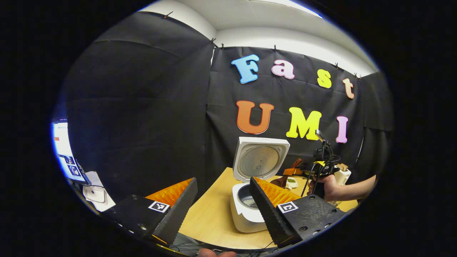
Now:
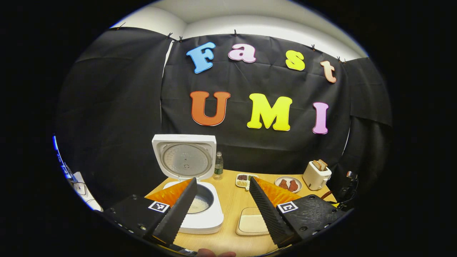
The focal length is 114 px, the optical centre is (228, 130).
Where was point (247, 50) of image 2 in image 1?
[287, 67]
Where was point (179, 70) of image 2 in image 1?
[224, 77]
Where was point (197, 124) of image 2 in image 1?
[242, 131]
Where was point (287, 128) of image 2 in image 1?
[317, 138]
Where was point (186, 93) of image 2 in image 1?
[231, 101]
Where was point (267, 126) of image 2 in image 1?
[301, 136]
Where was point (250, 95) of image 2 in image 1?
[290, 109]
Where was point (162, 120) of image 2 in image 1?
[206, 125]
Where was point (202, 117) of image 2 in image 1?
[247, 126]
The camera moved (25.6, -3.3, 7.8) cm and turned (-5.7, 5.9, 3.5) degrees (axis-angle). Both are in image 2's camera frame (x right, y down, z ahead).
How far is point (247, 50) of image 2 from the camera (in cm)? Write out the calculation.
Match in image 1: (287, 67)
Lens distortion: too large to triangulate
Estimated depth ≈ 66.9 cm
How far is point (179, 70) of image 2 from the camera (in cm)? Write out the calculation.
Match in image 1: (224, 77)
Lens distortion: too large to triangulate
Estimated depth ≈ 77.2 cm
